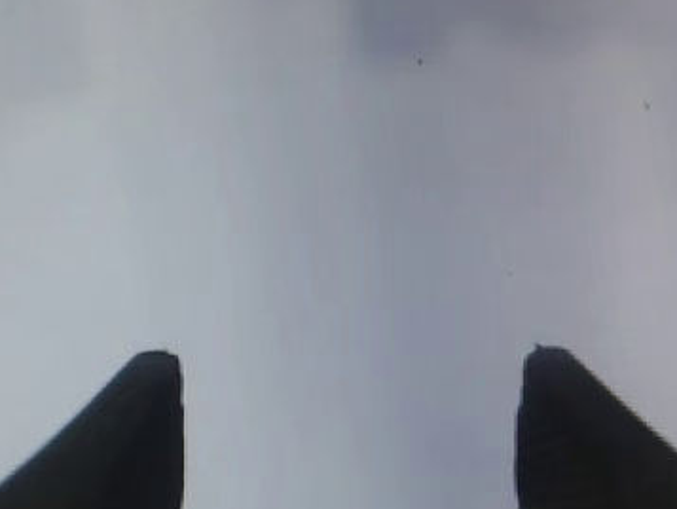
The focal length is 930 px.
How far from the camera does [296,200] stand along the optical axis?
0.848 feet

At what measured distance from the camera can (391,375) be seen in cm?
27.3

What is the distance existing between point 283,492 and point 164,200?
0.091 m

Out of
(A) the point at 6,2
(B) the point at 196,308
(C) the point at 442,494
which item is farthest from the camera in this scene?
(C) the point at 442,494

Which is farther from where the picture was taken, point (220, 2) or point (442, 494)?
point (442, 494)

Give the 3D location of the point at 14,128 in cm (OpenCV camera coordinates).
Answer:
(-8.6, -3.3, 24.5)

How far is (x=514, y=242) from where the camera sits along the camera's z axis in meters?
0.270

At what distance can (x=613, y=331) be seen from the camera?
0.279m

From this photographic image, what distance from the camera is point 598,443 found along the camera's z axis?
0.094 meters

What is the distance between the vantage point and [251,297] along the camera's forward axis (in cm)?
26.2

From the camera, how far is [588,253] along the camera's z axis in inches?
10.77

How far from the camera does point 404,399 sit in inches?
10.82

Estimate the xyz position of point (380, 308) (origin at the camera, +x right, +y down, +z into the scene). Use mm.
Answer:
(12, 15, 268)

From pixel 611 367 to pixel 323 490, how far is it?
0.092 m

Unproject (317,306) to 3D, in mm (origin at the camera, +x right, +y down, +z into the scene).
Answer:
(-6, 15, 266)

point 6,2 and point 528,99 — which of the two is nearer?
point 6,2

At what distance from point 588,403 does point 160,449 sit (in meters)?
0.048

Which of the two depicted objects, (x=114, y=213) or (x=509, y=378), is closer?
(x=114, y=213)

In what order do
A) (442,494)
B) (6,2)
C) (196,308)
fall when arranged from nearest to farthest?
(6,2) < (196,308) < (442,494)

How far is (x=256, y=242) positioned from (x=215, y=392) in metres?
0.044

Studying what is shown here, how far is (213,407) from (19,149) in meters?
0.089

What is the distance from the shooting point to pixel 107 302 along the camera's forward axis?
0.844 feet

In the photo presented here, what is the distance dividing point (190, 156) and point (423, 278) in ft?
0.244
